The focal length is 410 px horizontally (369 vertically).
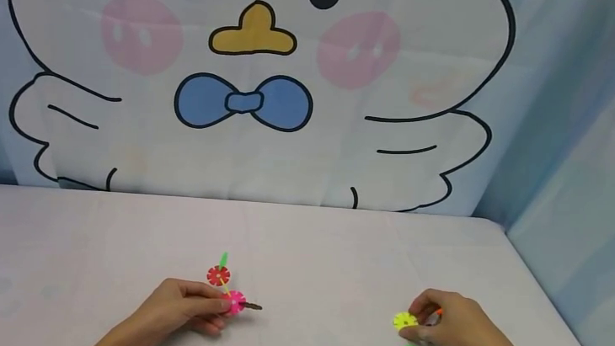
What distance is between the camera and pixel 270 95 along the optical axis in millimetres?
649

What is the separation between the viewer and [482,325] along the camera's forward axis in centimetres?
52.6

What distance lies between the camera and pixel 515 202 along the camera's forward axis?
0.803m

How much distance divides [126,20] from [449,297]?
58.0cm

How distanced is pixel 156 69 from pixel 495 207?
660mm

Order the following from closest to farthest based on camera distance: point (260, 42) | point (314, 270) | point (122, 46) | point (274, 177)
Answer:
point (122, 46) → point (260, 42) → point (314, 270) → point (274, 177)

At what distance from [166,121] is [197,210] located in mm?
186

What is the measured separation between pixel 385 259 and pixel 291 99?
325mm

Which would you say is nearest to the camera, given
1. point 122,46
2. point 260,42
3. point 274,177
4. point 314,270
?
point 122,46

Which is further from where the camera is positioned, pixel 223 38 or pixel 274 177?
pixel 274 177

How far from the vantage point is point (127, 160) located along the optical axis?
67.9cm

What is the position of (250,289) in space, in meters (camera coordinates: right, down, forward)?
(-0.084, 0.193, 0.600)

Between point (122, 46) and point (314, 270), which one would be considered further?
point (314, 270)

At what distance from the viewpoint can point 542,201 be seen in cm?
72.8

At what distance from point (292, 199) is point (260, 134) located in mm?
164

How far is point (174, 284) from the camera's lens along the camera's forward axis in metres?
0.513

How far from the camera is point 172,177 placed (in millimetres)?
720

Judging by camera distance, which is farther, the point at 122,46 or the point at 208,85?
the point at 208,85

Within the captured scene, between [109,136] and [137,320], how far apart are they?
0.357 meters

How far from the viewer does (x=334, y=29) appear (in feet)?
1.908

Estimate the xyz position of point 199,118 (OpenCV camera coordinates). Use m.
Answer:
(-0.172, -0.097, 0.640)

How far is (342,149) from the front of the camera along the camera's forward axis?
2.361ft

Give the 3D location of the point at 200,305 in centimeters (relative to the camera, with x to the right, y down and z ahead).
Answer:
(-13.5, 18.6, 49.8)
